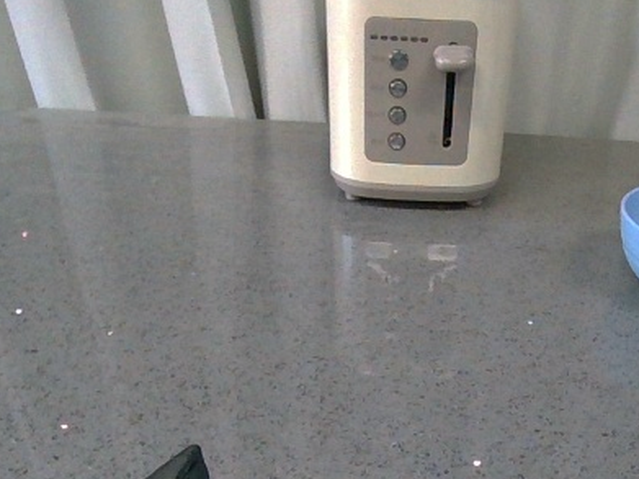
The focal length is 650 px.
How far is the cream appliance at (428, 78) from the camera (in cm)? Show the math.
Actual span ≈ 14.2 cm
Opposite edges: (329, 73), (508, 83)
Apparent span = √((508 - 329)² + (83 - 73)²) = 179 px
Depth = focal length · actual span / apparent span = 650 · 14.2 / 179 = 51.6 cm
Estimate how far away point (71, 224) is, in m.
0.525
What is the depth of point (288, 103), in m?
0.790
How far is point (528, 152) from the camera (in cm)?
72.6
